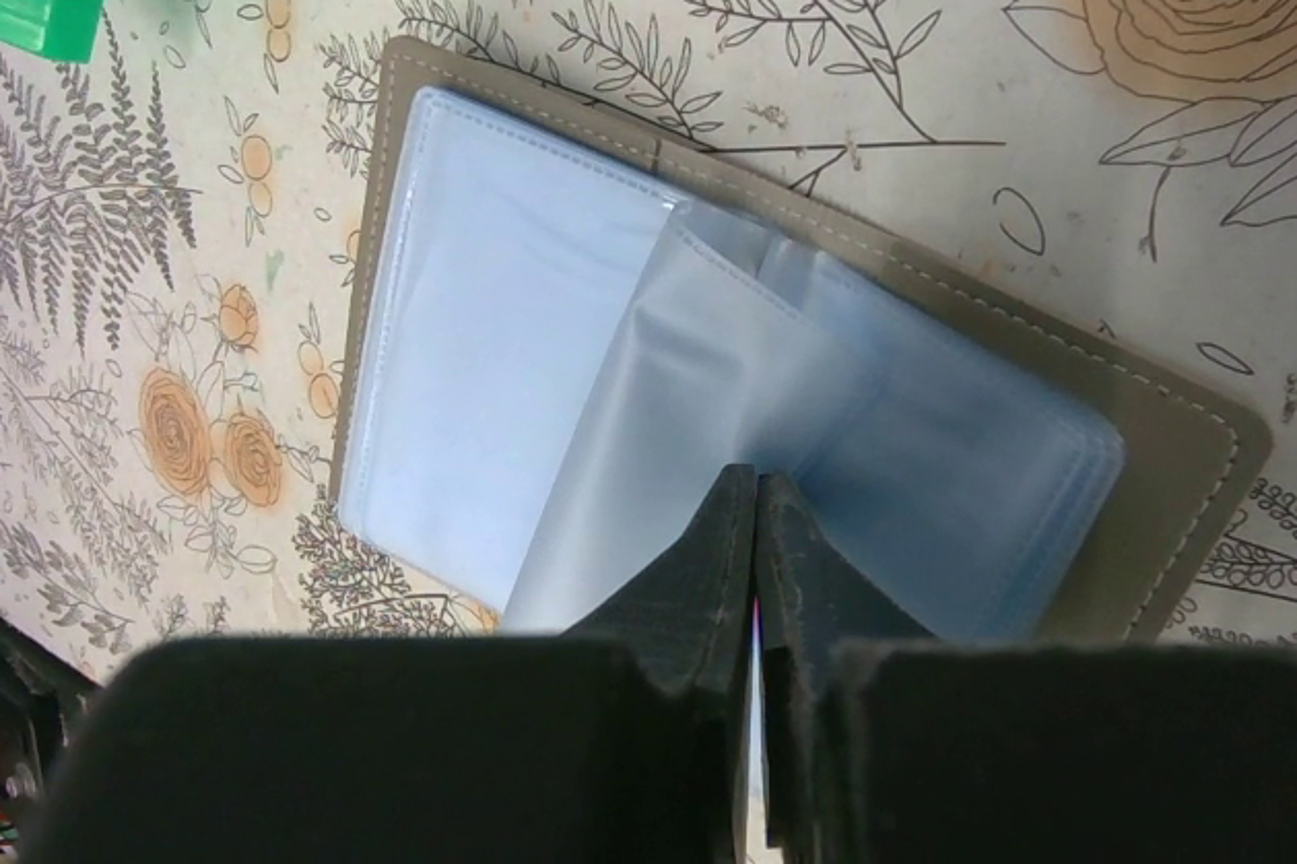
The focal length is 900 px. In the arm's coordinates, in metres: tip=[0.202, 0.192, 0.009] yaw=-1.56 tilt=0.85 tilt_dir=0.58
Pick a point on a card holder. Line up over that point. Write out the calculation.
Card holder: at (500, 349)
Where the gripper would land: (780, 477)
Offset right in the picture ≈ -0.052 m
Offset up in the picture ≈ 0.021 m
Picture right, in the arm's axes = (cos(yaw), sin(yaw)) = (cos(-1.56), sin(-1.56)) = (0.011, -1.000)
Picture up, in the arm's axes = (-sin(yaw), cos(yaw)) = (1.000, 0.011)
Move = offset right × picture right + offset up × picture up = -0.052 × (0.011, -1.000) + 0.021 × (1.000, 0.011) = (0.020, 0.052) m
New position = tip + move = (0.202, 0.192) + (0.020, 0.052) = (0.222, 0.244) m
Distance to move = √(0.020² + 0.052²) = 0.056 m
Lined up to begin with (within 0.02 m)? 0.056 ≥ 0.02, so no
